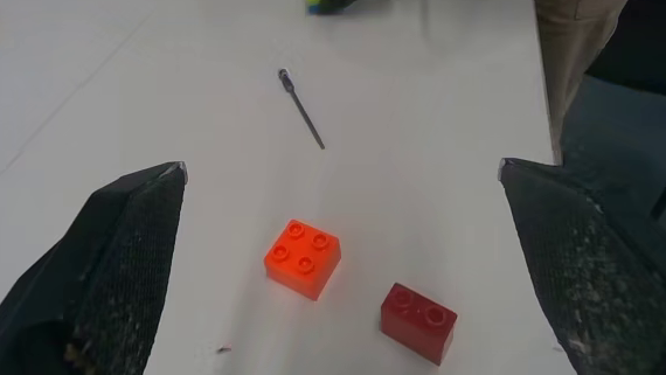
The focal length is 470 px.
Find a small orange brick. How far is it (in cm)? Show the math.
Position in the image: (302, 259)
Endpoints: (287, 286), (317, 230)
Size in pixels = √((317 − 287)² + (286 − 230)²) = 64 px
Real size ≈ 3.4 cm
Distance = focal length × real size ÷ size in pixels = 470 × 3.4 ÷ 64 = 25.0 cm
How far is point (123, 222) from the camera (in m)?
0.071
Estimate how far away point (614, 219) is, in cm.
6.6
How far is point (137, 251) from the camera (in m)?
0.075
